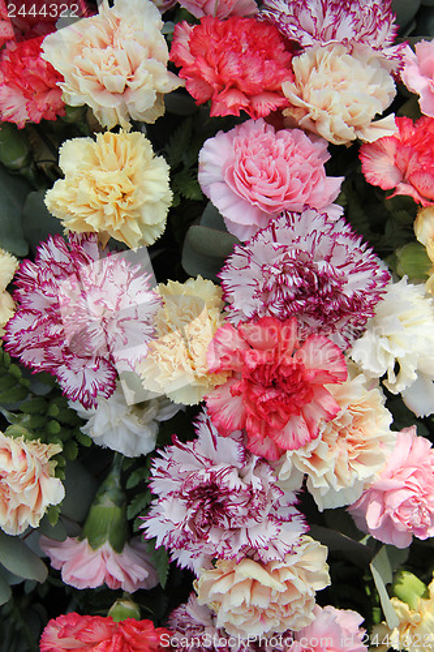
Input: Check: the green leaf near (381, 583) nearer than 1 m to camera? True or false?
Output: true
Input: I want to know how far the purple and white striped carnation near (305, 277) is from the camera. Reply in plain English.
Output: Estimated at 0.389 m.
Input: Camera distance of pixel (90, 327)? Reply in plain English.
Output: Approximately 0.398 m.
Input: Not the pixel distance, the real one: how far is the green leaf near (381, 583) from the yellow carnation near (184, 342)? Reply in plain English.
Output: The distance is about 0.165 m.
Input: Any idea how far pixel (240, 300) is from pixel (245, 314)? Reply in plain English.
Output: Roughly 0.007 m.
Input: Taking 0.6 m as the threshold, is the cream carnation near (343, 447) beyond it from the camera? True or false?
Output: false
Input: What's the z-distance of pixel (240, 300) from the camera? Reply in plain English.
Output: 0.398 m.
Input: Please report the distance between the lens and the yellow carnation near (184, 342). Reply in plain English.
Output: Looks like 0.412 m.
